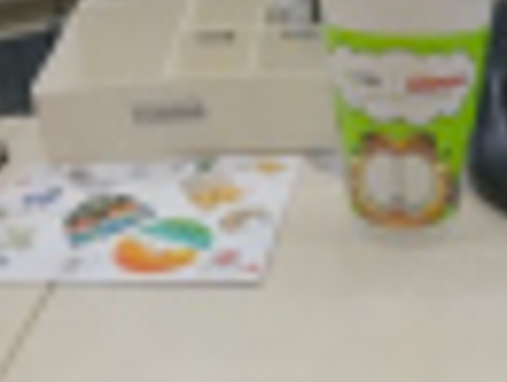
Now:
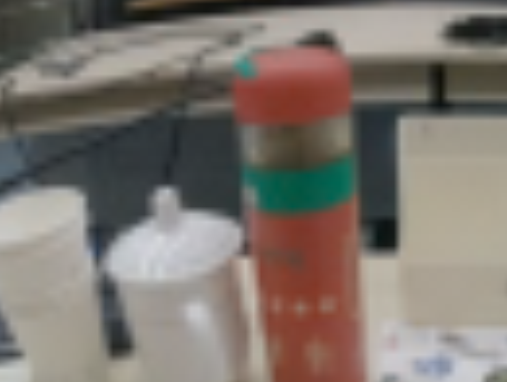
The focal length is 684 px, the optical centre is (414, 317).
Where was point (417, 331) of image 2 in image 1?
[53, 169]
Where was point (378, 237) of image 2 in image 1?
hidden
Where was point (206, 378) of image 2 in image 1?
out of view
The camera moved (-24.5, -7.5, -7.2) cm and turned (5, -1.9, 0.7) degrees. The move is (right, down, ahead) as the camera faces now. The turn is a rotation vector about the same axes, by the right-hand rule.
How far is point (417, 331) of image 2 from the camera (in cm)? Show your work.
Same point in image 1: (53, 169)
Lens distortion: too large to triangulate
Depth by eye ≈ 52.2 cm
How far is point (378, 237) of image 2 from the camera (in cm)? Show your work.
Same point in image 1: hidden, so can't triangulate
Depth by eye ≈ 205.1 cm
